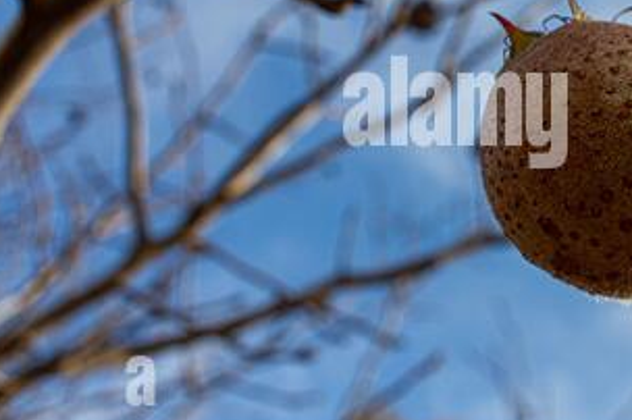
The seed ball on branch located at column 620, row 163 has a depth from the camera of 0.174 m.
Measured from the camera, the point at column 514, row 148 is 0.178 m away.
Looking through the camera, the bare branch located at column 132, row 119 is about 0.562 m away.
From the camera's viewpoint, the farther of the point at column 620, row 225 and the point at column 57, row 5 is the point at column 57, row 5.
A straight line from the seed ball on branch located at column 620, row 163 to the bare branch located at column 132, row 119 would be 0.412 m long.
